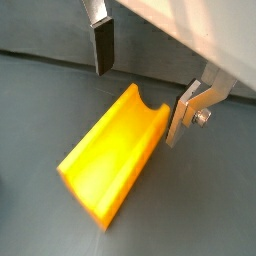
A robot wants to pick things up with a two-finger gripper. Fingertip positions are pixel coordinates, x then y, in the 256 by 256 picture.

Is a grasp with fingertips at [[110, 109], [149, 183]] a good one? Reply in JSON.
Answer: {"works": true}

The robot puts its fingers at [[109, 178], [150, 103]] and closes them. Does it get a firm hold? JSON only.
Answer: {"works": false, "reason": "finger_hits_object"}

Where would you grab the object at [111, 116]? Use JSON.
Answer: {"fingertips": [[96, 120], [152, 190]]}

